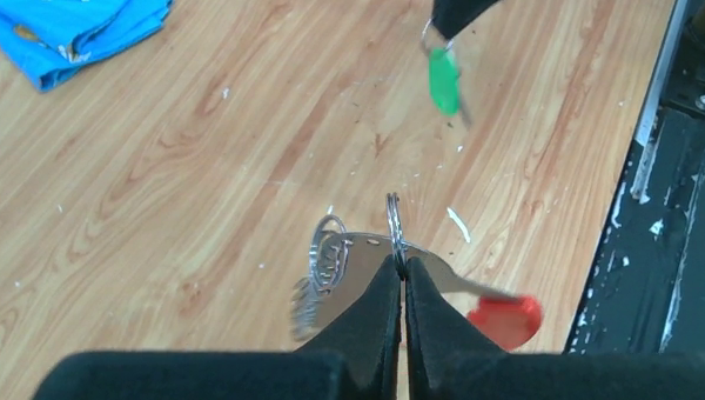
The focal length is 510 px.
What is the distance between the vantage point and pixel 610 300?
0.379 meters

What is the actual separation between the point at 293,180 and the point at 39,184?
0.210 m

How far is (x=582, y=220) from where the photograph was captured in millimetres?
407

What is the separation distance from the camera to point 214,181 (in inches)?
17.31

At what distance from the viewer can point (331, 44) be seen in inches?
19.56

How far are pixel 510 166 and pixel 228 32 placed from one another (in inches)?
11.81

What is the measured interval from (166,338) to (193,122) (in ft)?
0.613

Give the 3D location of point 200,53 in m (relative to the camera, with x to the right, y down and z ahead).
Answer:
(-0.143, -0.139, 0.498)

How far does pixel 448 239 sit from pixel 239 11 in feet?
1.022

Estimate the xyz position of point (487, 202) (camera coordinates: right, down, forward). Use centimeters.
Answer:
(11.4, 0.2, 41.9)

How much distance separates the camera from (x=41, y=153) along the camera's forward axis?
460 mm

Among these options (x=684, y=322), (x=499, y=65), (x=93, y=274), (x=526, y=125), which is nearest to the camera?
(x=684, y=322)

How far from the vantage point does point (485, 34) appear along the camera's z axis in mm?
494

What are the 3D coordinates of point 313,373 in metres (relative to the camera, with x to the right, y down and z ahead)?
(-0.003, 0.012, 0.035)

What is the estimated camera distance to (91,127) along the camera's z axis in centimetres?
46.8

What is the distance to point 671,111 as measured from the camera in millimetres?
447

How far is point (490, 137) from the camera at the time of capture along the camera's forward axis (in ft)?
1.461

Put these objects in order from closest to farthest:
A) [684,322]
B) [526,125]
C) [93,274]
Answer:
1. [684,322]
2. [93,274]
3. [526,125]

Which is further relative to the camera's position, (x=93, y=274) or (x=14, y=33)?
(x=14, y=33)

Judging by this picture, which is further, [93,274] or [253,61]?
[253,61]

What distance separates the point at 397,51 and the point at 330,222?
0.616 ft

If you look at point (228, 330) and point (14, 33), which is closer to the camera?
point (228, 330)

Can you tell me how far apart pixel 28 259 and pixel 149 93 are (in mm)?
170
